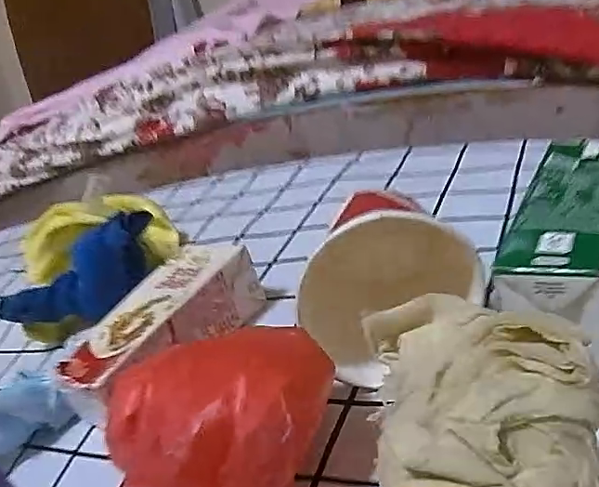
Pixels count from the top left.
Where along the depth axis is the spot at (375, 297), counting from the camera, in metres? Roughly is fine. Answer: 0.21 m
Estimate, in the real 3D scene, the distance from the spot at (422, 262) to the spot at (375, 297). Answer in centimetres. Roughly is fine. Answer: 2 cm
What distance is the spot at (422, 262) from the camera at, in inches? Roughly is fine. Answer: 8 in
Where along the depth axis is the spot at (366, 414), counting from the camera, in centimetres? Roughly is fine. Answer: 21 cm
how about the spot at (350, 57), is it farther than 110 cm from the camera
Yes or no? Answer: No
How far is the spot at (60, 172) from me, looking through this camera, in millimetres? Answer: 697 mm
